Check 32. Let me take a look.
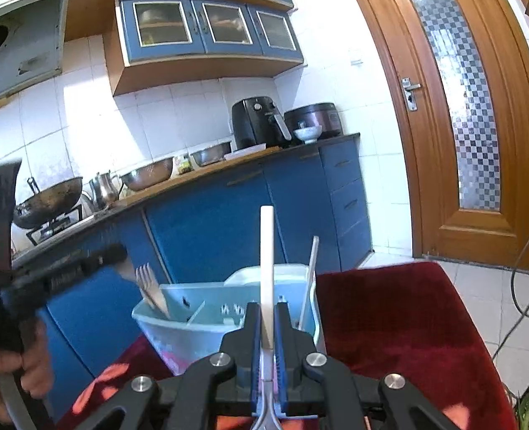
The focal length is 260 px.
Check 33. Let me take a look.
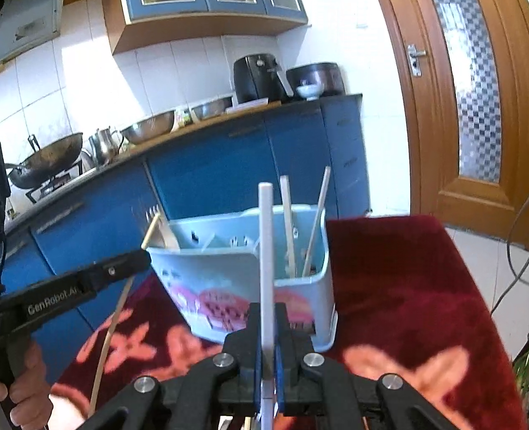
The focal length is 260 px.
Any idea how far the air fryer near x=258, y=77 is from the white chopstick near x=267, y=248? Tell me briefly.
Around 1222 mm, point to point.
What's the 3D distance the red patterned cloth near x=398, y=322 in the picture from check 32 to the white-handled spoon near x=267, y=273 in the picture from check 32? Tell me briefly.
About 279 mm.
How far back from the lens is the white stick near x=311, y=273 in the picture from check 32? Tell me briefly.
Roughly 207 mm.
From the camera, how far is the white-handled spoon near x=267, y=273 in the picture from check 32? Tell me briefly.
The white-handled spoon near x=267, y=273 in the picture from check 32 sits about 125 mm away.
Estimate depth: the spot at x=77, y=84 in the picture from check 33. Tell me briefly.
Around 823 mm.
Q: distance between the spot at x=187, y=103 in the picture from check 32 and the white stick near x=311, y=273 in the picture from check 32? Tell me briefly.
My estimate is 1344 mm.
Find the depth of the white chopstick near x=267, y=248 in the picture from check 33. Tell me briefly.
That's 90 mm.
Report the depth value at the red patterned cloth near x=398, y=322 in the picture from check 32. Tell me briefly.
The depth is 297 mm.
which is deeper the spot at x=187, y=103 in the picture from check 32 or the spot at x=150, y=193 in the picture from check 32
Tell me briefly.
The spot at x=187, y=103 in the picture from check 32 is the more distant one.
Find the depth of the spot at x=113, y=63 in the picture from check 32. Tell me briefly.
Approximately 871 mm.
